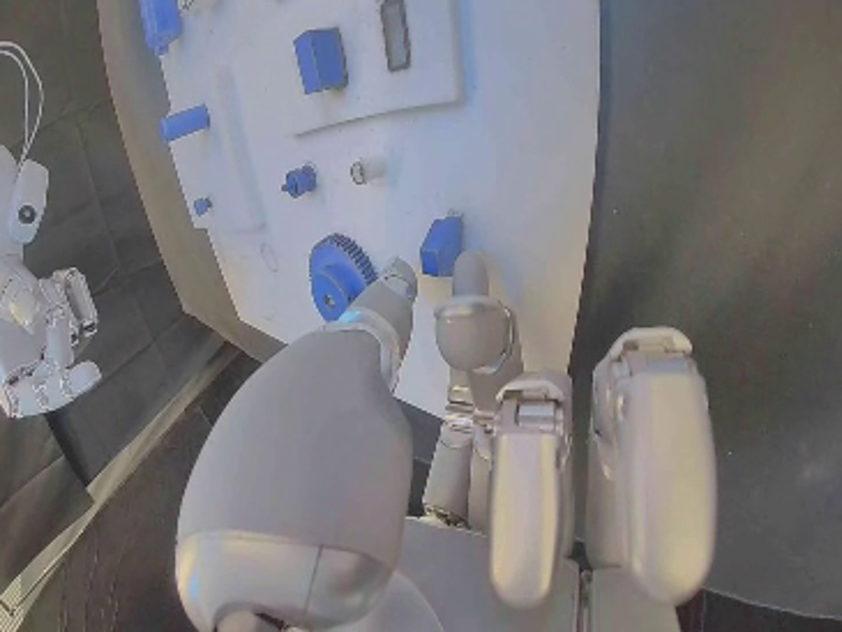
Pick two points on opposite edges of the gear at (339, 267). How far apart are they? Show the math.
Actual size ≈ 4.4 cm
Edges: (313, 296), (359, 247)
Size in the image = √((359 − 313)² + (296 − 247)²) = 67 px
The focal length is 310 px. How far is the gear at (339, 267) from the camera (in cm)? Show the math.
Distance = focal length × actual size ÷ size in the image = 310 × 4.4 ÷ 67 = 20.4 cm
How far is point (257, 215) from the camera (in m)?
0.228
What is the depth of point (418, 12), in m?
0.094
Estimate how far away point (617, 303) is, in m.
0.118
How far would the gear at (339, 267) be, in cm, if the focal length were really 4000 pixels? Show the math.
Distance = focal length × actual size ÷ size in the image = 4000 × 4.4 ÷ 67 = 262.7 cm
